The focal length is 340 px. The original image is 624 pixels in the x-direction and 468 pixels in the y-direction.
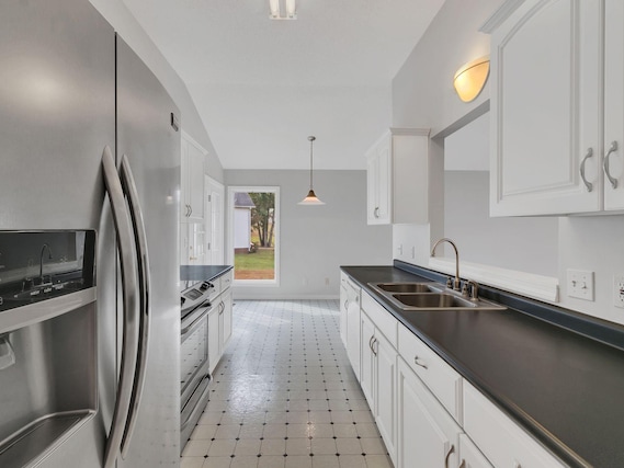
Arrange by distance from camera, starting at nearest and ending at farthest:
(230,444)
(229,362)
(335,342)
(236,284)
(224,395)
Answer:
(230,444) → (224,395) → (229,362) → (335,342) → (236,284)

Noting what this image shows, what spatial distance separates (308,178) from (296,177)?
22 centimetres

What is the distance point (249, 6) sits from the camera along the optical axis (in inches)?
102

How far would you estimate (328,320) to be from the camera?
15.9 feet

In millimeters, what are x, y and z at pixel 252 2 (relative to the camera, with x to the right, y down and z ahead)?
(-447, -1738, 2564)

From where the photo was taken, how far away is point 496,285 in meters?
1.88

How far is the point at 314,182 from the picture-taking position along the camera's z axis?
20.6 feet

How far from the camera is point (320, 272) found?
20.7 ft

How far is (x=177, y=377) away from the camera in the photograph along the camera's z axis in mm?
1269

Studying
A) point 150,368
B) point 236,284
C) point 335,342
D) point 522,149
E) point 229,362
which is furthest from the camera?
point 236,284

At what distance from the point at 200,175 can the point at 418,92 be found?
6.81ft

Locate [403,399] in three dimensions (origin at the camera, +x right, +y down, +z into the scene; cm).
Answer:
(41, 75, 155)

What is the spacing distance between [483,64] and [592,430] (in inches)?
74.8

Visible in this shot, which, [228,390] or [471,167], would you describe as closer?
[228,390]

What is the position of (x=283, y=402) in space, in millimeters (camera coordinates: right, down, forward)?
(-215, 1263, 2555)

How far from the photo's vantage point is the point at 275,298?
246 inches

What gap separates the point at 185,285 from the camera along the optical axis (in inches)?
93.1

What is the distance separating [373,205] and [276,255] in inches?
129

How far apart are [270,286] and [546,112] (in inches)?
219

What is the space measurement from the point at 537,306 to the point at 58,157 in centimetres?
178

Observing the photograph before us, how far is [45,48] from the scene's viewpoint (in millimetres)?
589

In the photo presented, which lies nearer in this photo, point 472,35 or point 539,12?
point 539,12
